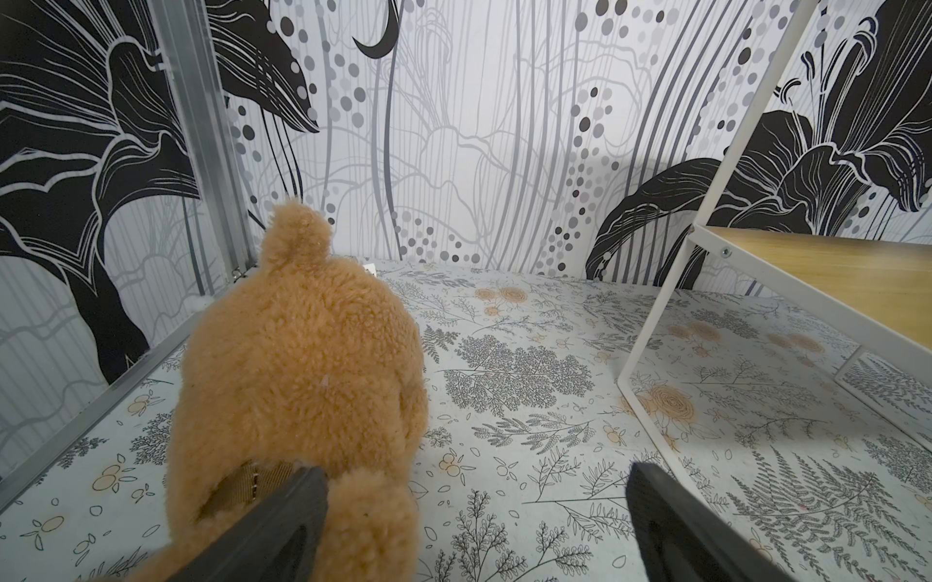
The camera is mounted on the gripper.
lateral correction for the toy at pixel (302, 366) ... left
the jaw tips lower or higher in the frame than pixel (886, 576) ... higher
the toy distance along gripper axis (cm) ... 5.6
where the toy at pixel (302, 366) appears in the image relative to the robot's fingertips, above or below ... above
